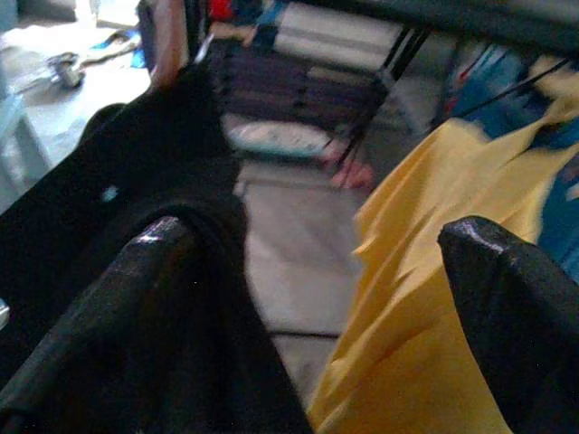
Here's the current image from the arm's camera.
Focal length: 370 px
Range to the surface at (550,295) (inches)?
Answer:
2.5 inches
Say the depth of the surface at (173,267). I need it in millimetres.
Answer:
77 millimetres
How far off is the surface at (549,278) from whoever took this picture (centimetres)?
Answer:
6.7 centimetres
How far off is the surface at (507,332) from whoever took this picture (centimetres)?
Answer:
7.2 centimetres
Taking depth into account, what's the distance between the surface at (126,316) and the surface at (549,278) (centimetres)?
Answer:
7.5 centimetres
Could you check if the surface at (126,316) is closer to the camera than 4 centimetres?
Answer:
No
